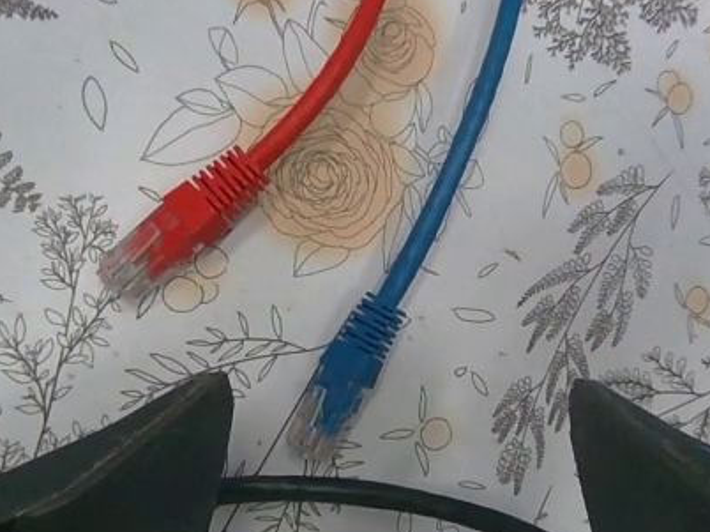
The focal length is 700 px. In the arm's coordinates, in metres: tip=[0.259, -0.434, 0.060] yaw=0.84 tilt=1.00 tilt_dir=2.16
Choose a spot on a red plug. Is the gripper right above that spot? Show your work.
Red plug: pixel (196, 214)
Where the gripper would land: (363, 389)
Offset right in the image ≈ -0.040 m
Offset up in the image ≈ 0.040 m
Image right, in the arm's axes = (cos(yaw), sin(yaw)) = (cos(0.84), sin(0.84)) = (0.667, 0.745)
Image up, in the arm's axes = (-sin(yaw), cos(yaw)) = (-0.745, 0.667)
Move = offset right × image right + offset up × image up = -0.040 × (0.667, 0.745) + 0.040 × (-0.745, 0.667) = (-0.056, -0.003) m
Goal = tip + move = (0.259, -0.434) + (-0.056, -0.003) = (0.203, -0.437) m
Distance to move = √((-0.056)² + (-0.003)²) = 0.056 m
Lined up (within 0.02 m)? 0.056 ≥ 0.02, so no
